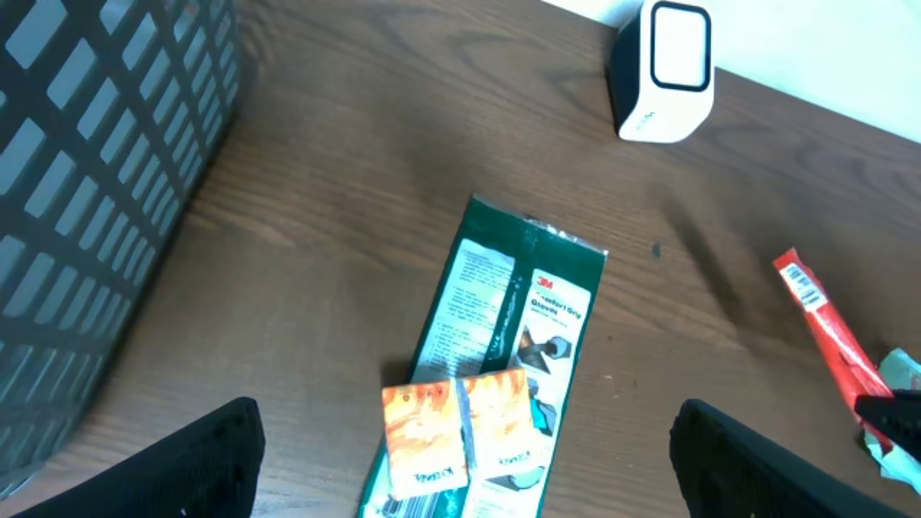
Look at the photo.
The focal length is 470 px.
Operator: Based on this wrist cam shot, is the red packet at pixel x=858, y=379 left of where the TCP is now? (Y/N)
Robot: N
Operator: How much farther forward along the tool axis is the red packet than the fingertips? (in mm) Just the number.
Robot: 174
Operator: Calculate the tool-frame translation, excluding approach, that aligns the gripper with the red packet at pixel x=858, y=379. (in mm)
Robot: 265 right, 136 down
